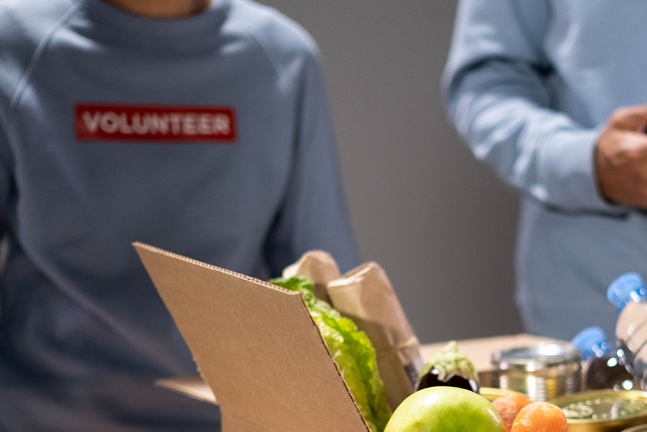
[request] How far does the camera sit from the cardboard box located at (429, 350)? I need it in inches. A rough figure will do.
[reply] 46 in
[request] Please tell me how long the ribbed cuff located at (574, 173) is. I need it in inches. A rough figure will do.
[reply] 4 in
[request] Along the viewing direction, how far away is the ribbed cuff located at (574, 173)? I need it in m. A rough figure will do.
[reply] 1.51 m
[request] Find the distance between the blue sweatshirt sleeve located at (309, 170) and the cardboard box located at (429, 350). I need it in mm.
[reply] 318 mm
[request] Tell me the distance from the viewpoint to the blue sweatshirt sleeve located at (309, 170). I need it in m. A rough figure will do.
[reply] 1.42 m
